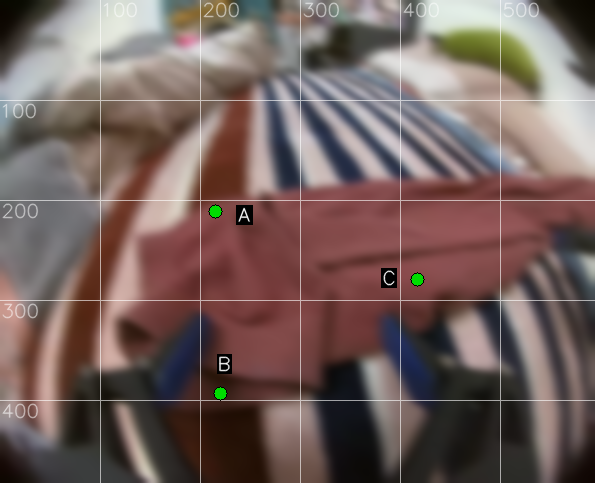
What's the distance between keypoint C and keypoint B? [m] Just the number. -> 0.139
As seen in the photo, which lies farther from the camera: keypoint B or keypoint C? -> keypoint C
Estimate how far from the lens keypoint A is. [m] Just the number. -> 0.205
